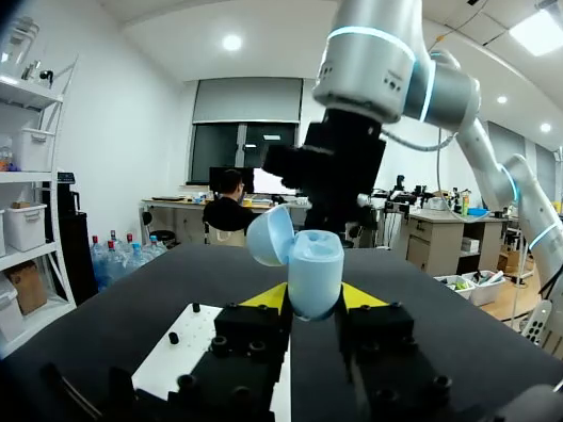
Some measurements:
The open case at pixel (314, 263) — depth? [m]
0.09 m
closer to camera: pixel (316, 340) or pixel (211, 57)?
pixel (316, 340)
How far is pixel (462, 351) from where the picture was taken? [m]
0.17 m
